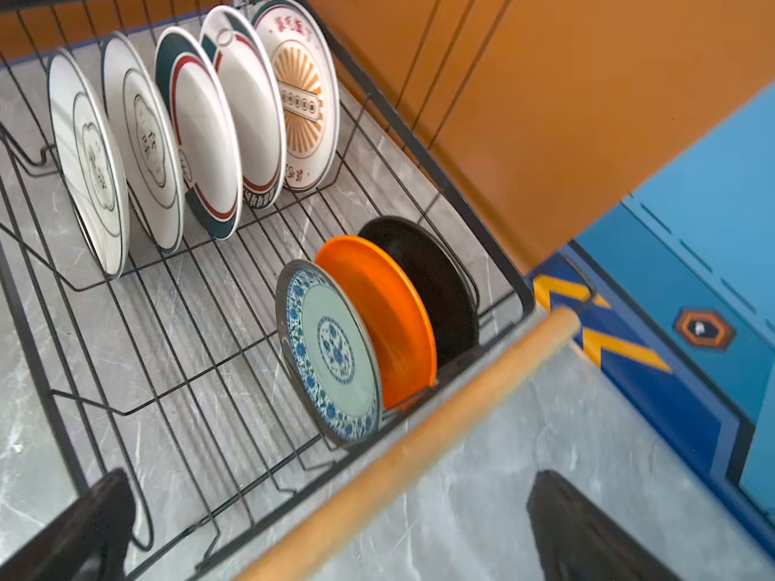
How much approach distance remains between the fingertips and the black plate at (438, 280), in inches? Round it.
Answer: Looks like 8 inches.
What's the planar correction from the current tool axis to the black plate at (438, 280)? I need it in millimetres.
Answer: Go 83 millimetres to the right and 60 millimetres down.
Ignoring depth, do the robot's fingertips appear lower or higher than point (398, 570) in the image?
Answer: In the image, the robot's fingertips appear higher than point (398, 570).
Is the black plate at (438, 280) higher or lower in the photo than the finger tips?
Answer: The black plate at (438, 280) is higher in the photo.
